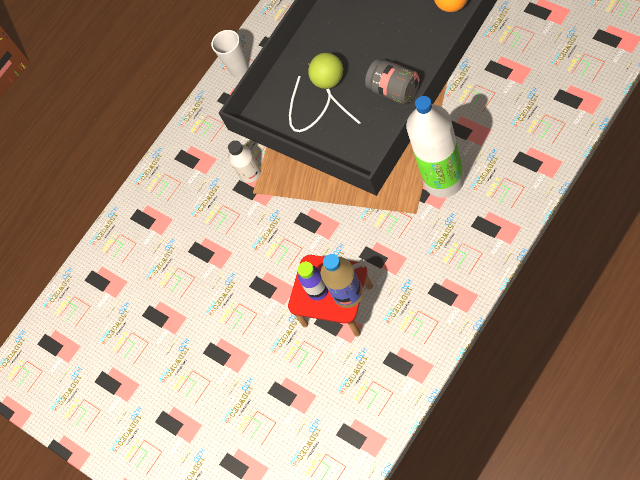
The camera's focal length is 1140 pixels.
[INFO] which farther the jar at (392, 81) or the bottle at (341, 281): jar
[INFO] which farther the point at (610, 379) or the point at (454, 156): point at (610, 379)
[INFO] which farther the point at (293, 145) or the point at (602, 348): point at (602, 348)
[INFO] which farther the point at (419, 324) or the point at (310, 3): point at (310, 3)
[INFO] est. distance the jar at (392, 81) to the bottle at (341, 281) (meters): 0.55
